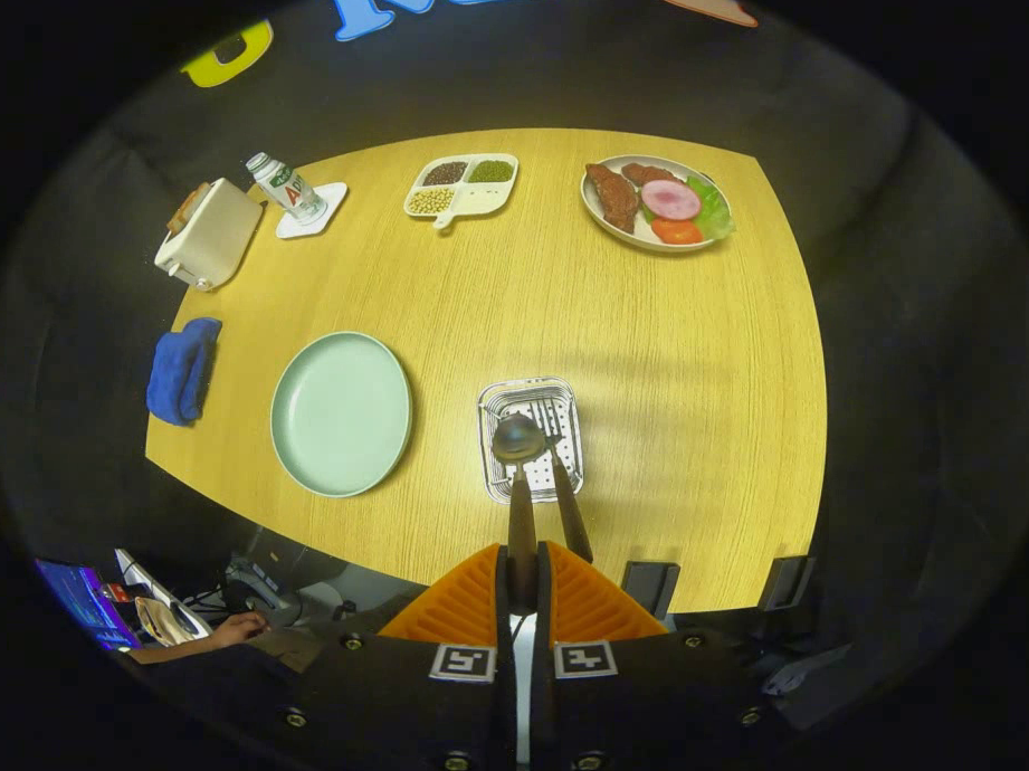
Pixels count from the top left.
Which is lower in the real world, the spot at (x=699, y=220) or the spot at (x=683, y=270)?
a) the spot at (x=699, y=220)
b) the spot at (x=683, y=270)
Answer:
b)
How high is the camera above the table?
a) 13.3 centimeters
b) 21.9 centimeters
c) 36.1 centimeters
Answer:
c)
